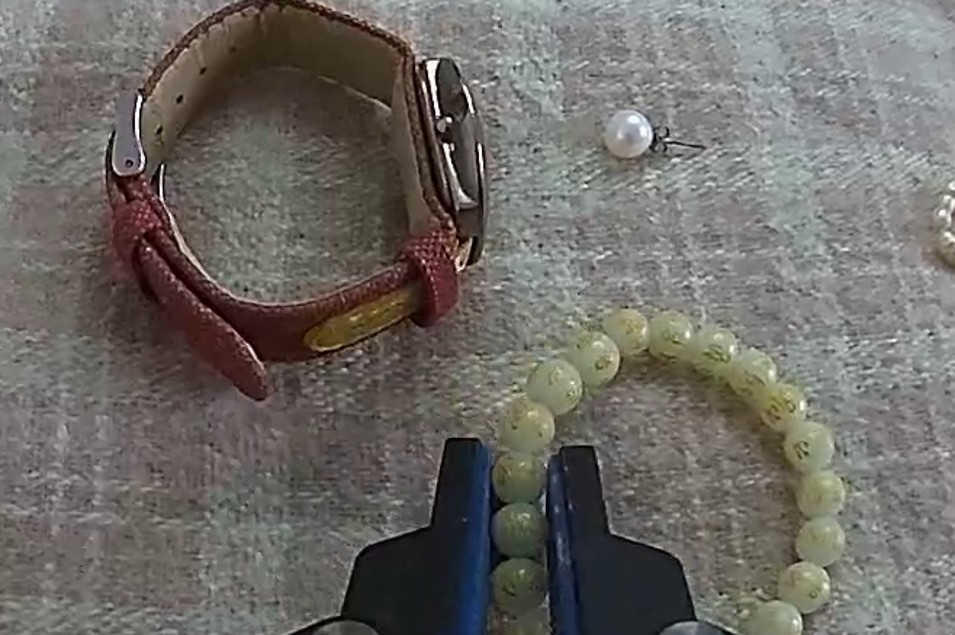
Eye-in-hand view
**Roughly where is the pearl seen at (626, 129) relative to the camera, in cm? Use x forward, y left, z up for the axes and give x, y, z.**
(15.5, -2.0, 2.0)

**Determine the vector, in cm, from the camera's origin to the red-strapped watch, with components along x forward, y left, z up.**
(14.3, 4.2, 3.5)

